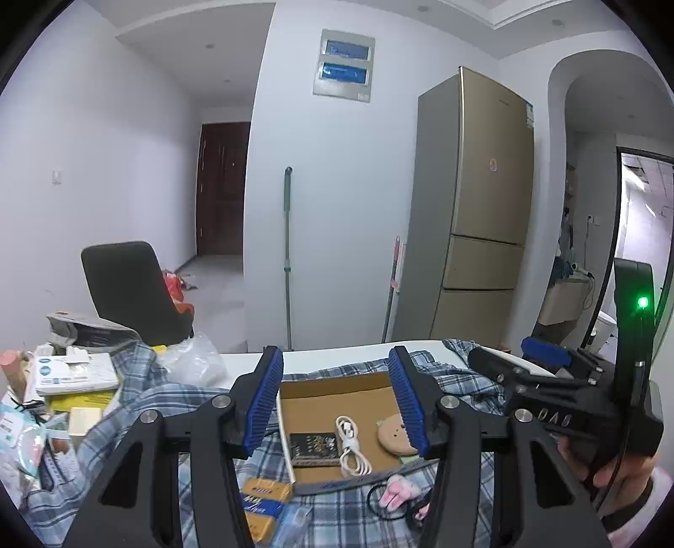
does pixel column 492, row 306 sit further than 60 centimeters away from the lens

Yes

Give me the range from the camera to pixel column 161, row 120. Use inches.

Approximately 76.1 inches

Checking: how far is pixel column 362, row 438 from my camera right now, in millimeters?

Approximately 334 millimeters

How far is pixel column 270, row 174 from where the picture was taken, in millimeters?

Approximately 1273 millimeters

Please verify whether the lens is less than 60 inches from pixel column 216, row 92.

No

